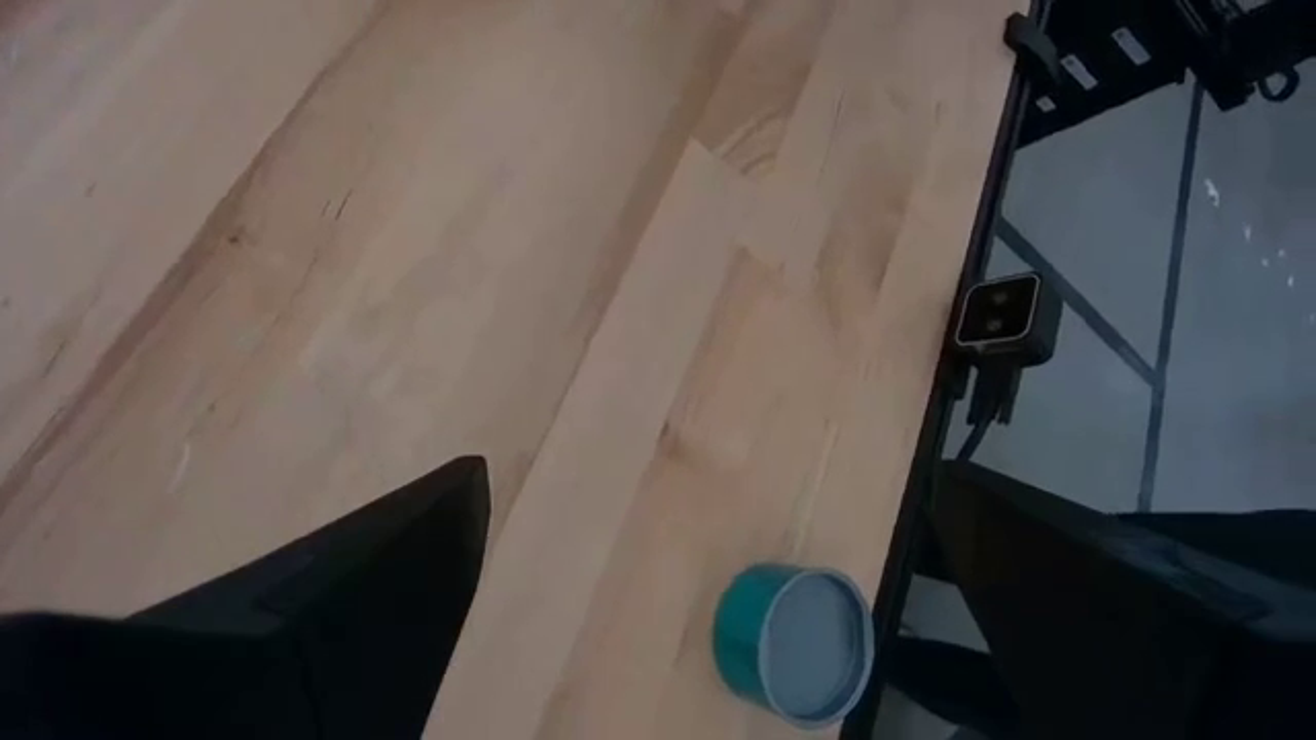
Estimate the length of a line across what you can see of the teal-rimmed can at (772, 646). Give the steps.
Real size: about 7.0 cm
Opposite edges: (714, 646), (872, 646)
Apparent size = 872 - 714 = 158 px
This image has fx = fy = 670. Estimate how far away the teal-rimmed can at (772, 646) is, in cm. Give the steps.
Depth = focal length * real size / apparent size = 670 * 7.0 / 158 = 29.7 cm
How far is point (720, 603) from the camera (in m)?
0.298
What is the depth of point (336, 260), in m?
0.238
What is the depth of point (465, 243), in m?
0.262
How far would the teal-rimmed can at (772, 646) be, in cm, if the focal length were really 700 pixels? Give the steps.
Depth = focal length * real size / apparent size = 700 * 7.0 / 158 = 31.0 cm
